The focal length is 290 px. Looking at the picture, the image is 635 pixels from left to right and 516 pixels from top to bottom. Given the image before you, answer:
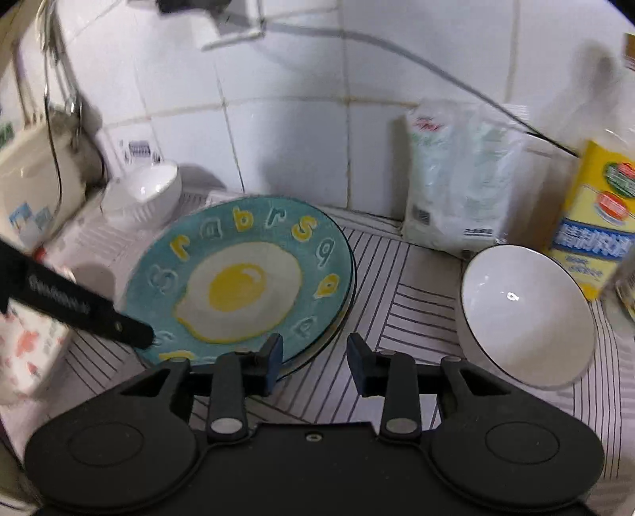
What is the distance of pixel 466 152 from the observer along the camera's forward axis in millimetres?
199

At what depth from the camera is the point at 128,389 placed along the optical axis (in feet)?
0.22

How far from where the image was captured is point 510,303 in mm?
197

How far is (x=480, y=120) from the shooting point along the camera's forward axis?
7.32 inches

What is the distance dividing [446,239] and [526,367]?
0.13m

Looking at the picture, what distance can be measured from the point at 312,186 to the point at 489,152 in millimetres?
208

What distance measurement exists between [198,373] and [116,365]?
207 millimetres

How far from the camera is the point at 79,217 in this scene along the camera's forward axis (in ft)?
1.37

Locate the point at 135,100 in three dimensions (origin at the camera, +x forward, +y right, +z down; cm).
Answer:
(32.3, -26.4, -26.0)

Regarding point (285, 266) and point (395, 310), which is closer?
point (395, 310)

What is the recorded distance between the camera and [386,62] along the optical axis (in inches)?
8.00

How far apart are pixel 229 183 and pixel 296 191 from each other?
103mm

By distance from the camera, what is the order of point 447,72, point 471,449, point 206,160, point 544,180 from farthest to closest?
point 206,160 → point 544,180 → point 447,72 → point 471,449

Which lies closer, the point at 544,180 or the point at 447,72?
the point at 447,72

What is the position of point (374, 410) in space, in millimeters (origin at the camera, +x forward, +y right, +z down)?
(183, 41, 92)

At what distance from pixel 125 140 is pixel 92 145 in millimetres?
129

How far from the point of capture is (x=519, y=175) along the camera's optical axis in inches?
8.74

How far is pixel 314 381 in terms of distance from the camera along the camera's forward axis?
0.662 feet

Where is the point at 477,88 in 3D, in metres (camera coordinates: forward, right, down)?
(0.186, 0.140, -0.159)

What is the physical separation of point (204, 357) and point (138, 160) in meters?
0.42

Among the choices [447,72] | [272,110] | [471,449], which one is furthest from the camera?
[272,110]

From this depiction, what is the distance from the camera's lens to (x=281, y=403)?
0.19m

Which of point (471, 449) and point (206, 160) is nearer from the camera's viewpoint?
point (471, 449)
